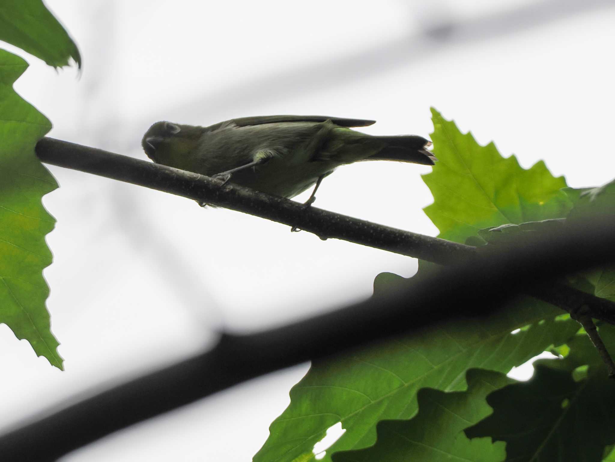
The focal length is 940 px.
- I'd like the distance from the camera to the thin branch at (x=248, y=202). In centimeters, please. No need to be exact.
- 35 cm
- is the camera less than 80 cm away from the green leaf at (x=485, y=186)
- Yes
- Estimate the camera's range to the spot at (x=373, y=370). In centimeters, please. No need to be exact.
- 33 cm
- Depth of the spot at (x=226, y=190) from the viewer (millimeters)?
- 351 mm
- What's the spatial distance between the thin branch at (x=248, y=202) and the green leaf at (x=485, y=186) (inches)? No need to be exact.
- 4 in
